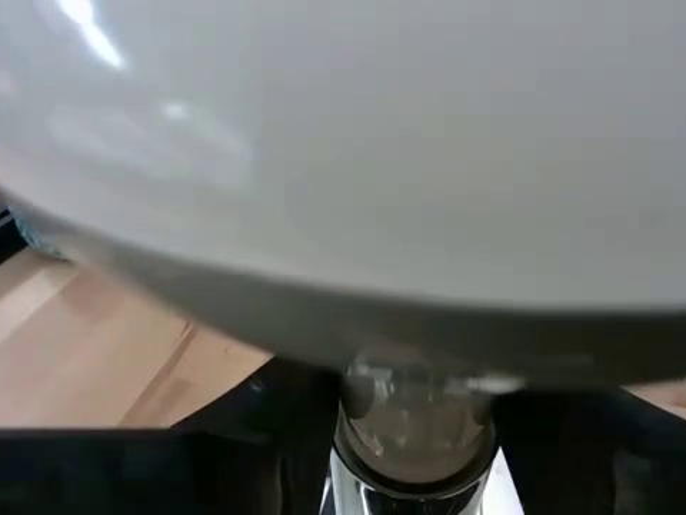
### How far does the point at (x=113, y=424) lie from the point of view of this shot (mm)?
Roughly 197 mm.

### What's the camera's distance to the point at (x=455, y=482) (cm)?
I'd estimate 9.4 cm.

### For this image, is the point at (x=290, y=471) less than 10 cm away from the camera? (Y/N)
Y

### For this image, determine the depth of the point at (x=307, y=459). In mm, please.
It's about 73 mm away.

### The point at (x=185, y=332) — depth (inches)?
It's about 9.4 in away.

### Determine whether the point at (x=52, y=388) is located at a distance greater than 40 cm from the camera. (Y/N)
N

